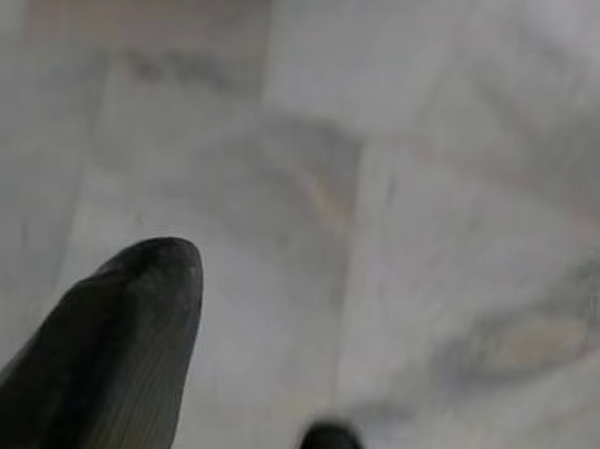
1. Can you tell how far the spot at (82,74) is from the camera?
0.807 metres
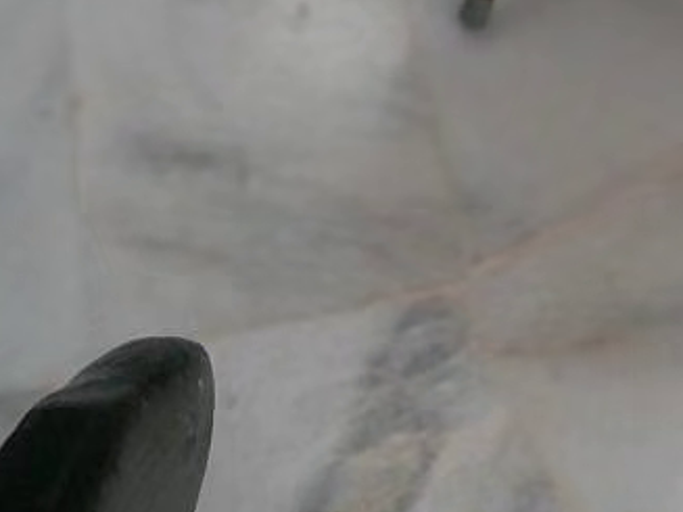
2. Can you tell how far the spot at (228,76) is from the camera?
0.786 metres
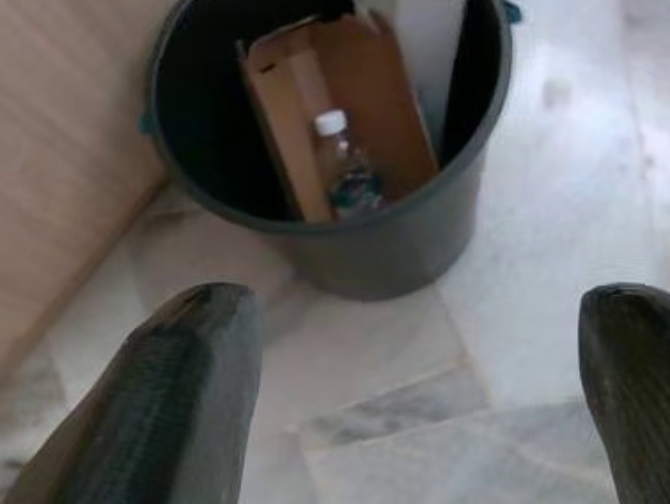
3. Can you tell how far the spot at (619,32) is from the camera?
0.839 metres
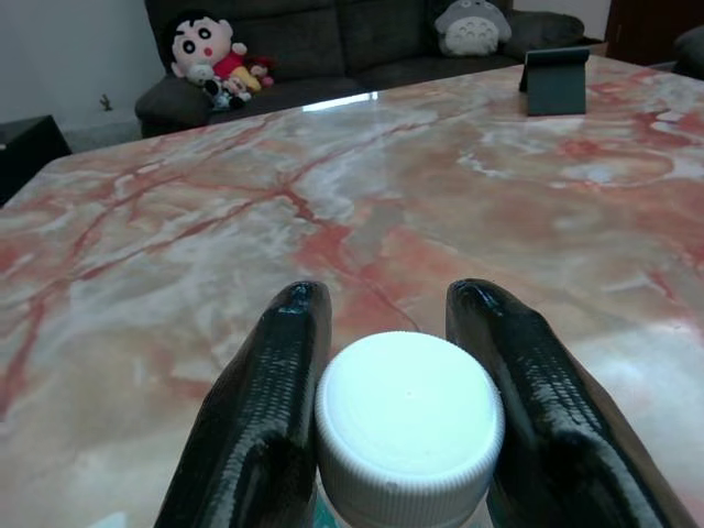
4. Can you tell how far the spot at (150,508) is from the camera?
0.197 metres
